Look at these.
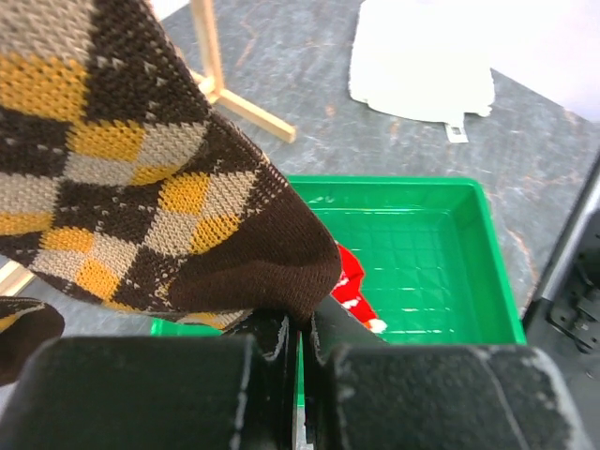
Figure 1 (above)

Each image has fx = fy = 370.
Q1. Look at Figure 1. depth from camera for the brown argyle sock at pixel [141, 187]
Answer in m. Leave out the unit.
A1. 0.104

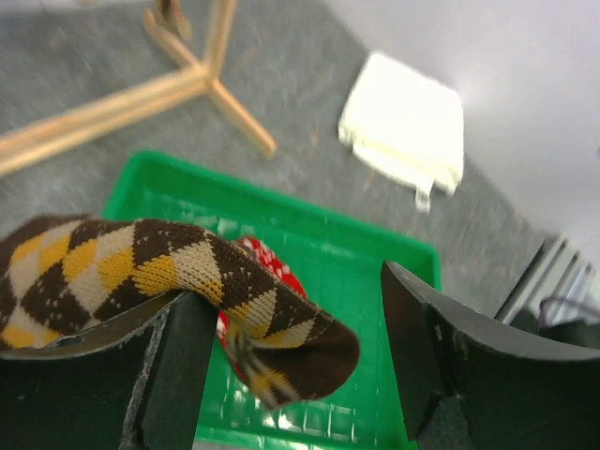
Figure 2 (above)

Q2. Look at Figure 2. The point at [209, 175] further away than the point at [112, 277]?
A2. yes

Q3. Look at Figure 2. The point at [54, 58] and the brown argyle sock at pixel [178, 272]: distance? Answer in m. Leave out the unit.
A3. 0.492

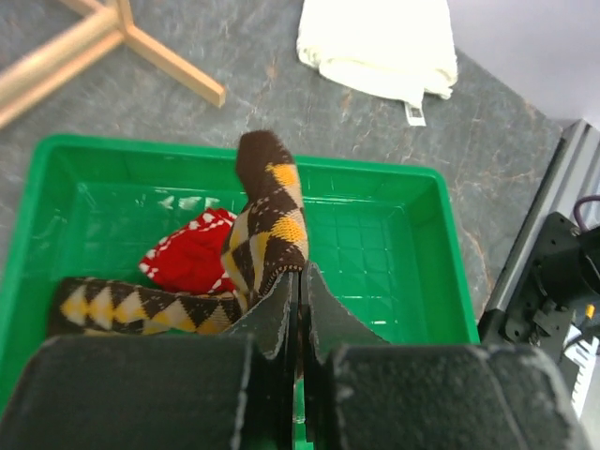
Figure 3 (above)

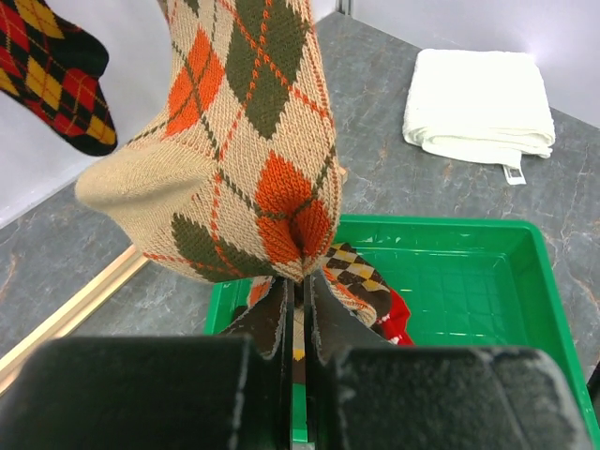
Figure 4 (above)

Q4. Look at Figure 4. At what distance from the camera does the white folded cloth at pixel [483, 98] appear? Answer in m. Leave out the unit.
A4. 0.574

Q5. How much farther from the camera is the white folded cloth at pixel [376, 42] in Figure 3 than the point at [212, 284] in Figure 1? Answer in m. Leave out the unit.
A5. 0.355

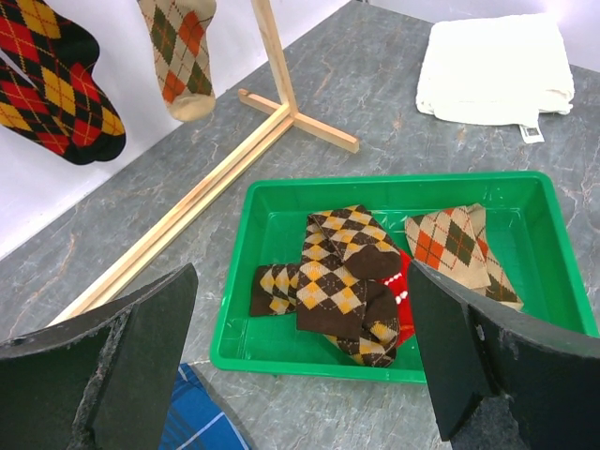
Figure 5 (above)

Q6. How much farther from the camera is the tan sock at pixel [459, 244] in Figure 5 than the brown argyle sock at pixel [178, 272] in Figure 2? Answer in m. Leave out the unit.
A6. 0.321

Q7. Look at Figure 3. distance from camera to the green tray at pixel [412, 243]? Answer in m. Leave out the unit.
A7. 0.408

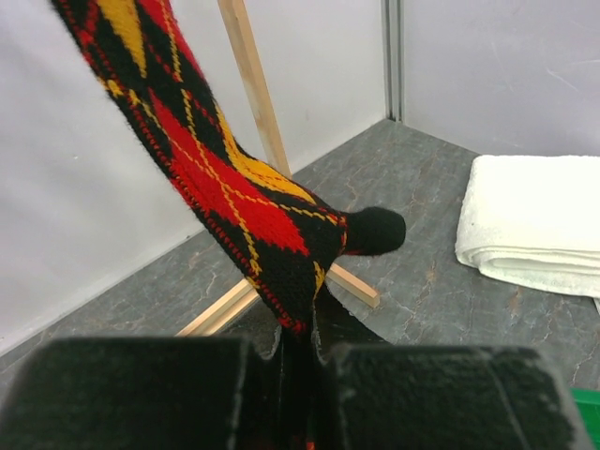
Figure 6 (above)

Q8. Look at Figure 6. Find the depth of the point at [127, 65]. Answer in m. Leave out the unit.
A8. 0.079

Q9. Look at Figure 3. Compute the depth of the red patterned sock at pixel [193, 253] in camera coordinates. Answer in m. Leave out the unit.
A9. 0.293

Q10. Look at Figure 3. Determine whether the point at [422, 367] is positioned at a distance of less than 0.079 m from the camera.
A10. yes

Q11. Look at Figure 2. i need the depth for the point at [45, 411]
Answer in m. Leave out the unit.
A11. 0.053

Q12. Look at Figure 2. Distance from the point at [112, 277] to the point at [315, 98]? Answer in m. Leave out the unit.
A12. 0.534

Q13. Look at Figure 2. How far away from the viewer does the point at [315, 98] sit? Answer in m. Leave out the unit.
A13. 0.595

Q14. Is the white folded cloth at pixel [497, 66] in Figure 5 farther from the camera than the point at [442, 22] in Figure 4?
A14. no

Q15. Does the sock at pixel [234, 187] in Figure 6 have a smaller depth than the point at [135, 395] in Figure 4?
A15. no

